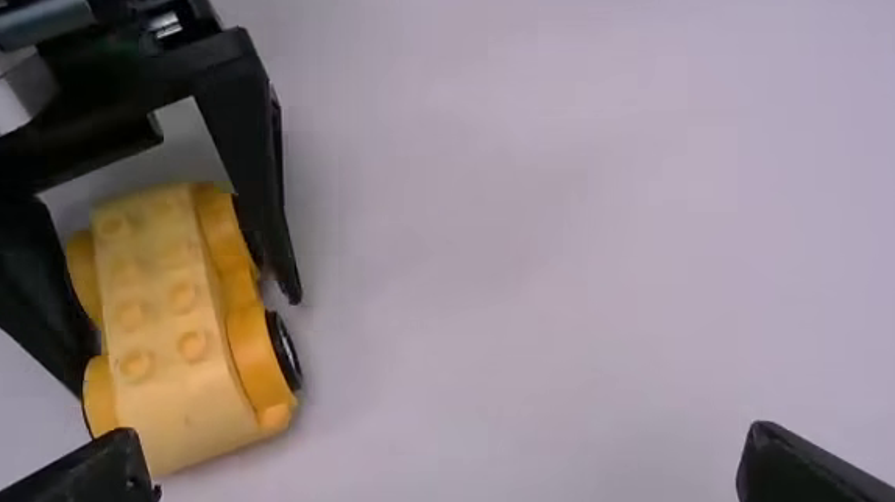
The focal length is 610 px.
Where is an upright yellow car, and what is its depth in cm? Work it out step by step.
Position in the image: (167, 325)
Opposite edges: (121, 198), (216, 457)
Size in the image = √((216 - 121)² + (457 - 198)²) = 276 px
Actual size ≈ 8.7 cm
Depth = focal length · actual size / size in the image = 610 · 8.7 / 276 = 19.2 cm
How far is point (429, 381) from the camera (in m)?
0.208
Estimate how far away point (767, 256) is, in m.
0.229
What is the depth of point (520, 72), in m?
0.272
